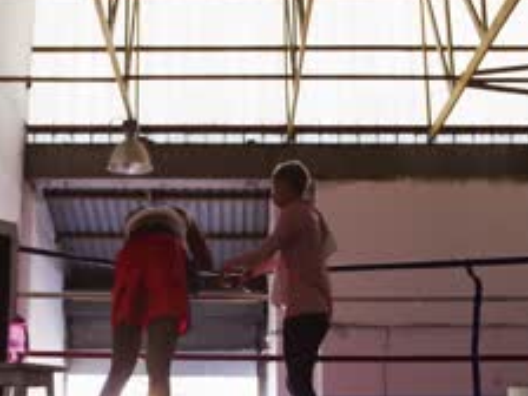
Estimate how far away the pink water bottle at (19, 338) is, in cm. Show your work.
Edge pixels: (18, 313), (18, 362)
Actual size ≈ 28.6 cm
Size in the image = 362 − 313 = 49 px
Focal length ≈ 1110 px
Depth = focal length × actual size ÷ size in the image = 1110 × 28.6 ÷ 49 = 647.9 cm
